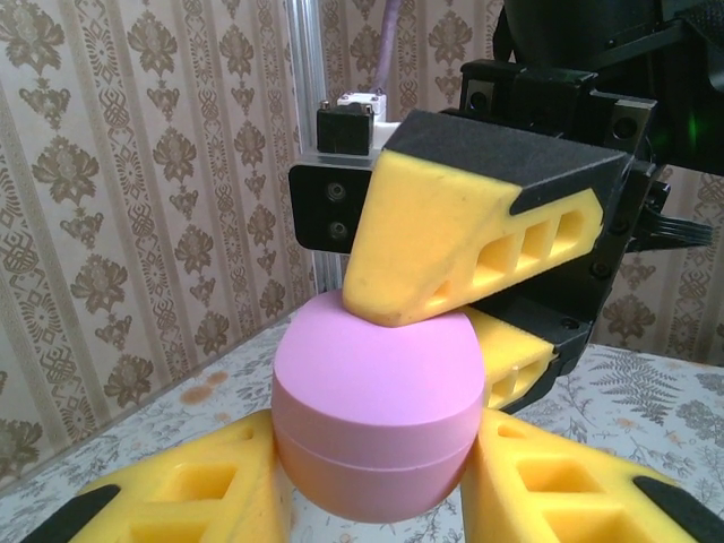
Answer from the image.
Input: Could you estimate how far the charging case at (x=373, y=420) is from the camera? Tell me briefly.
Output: The distance between the lens and the charging case at (x=373, y=420) is 0.067 m.
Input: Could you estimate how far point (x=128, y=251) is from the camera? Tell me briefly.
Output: The distance between the lens and point (x=128, y=251) is 0.554 m.
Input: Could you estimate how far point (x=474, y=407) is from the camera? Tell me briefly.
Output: The distance between the lens and point (x=474, y=407) is 0.073 m.
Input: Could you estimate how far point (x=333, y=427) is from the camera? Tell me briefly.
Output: The distance between the lens and point (x=333, y=427) is 0.068 m.
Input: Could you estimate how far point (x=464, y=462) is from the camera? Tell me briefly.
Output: The distance between the lens and point (x=464, y=462) is 0.078 m.
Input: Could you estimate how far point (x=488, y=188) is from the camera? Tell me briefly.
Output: The distance between the lens and point (x=488, y=188) is 0.084 m.
